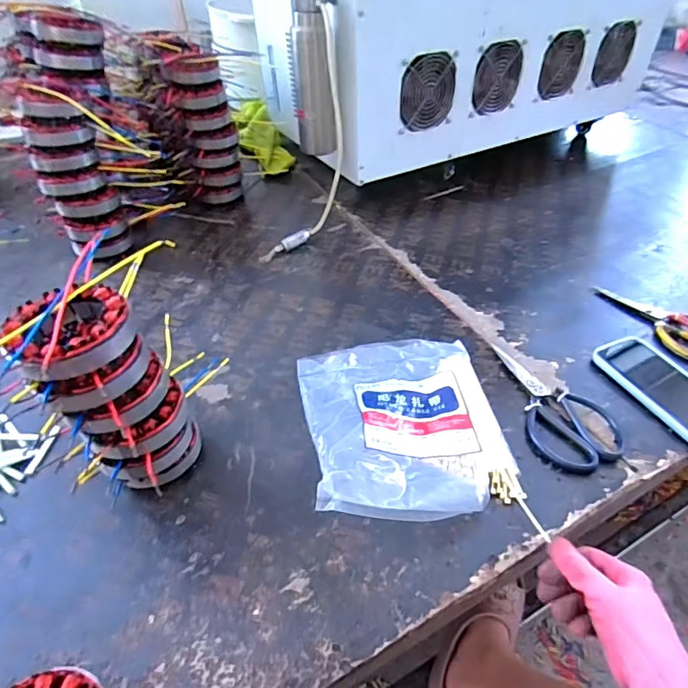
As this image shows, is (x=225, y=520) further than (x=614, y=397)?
No

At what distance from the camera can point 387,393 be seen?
52.6 centimetres

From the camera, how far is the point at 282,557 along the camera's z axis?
16.43 inches

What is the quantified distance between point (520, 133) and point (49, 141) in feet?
2.711

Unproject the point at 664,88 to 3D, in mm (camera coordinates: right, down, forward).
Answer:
(919, -728, 1402)

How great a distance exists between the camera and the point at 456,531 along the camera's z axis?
1.403 feet

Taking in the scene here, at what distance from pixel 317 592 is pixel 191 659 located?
0.104 m

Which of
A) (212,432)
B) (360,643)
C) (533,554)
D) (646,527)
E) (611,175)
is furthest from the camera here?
(611,175)

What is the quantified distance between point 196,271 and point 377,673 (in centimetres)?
73.4

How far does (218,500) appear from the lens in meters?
0.462

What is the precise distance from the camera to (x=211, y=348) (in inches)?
24.44

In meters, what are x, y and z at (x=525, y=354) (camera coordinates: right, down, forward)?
(0.228, 0.014, 0.603)

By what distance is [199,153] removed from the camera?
32.82 inches

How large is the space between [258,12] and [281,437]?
832 mm

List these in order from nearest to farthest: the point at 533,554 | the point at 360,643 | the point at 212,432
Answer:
the point at 360,643, the point at 533,554, the point at 212,432

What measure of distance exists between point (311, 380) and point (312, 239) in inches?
12.70

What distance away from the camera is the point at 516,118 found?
0.960 meters

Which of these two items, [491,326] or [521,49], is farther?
[521,49]

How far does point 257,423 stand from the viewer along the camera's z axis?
1.756ft

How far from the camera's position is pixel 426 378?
557 mm

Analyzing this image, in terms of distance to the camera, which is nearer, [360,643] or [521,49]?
[360,643]

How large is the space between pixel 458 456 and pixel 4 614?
1.326 feet

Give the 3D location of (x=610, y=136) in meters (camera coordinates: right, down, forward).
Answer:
(0.655, -0.506, 1.200)
